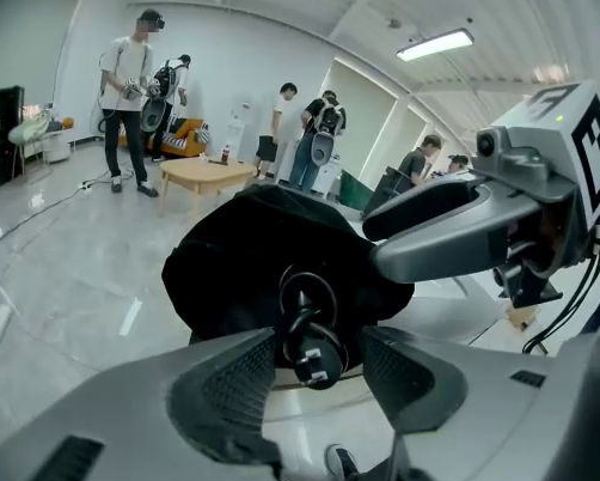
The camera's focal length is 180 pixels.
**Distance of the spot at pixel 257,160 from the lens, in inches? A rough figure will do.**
~110 in.

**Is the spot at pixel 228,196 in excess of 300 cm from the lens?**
No.

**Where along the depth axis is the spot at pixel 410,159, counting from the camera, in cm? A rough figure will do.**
~171 cm.

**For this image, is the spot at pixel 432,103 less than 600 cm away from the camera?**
Yes.

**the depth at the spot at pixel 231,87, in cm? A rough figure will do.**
~249 cm.

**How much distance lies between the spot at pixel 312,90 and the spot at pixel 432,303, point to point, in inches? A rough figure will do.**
~147 in.

